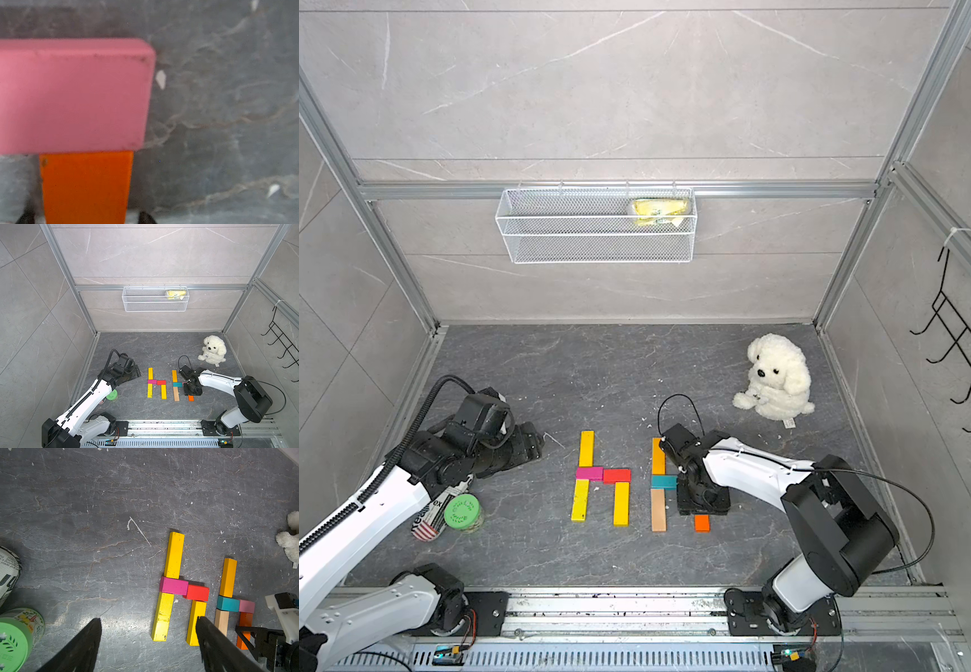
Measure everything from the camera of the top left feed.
- Euclidean distance the surface at (x=11, y=20) to the pink block near (x=29, y=98) (centimeters): 2
- the surface at (x=11, y=20) distance from viewpoint (centimeters): 5
- sensor-to-pink block near (x=29, y=98) distance (centimeters): 5
- depth reading for the surface at (x=170, y=182) (centimeters): 10
- camera-nearest of the surface at (x=265, y=30) and the surface at (x=20, y=149): surface at (x=20, y=149)
- the surface at (x=204, y=150) camera range (centimeters): 10
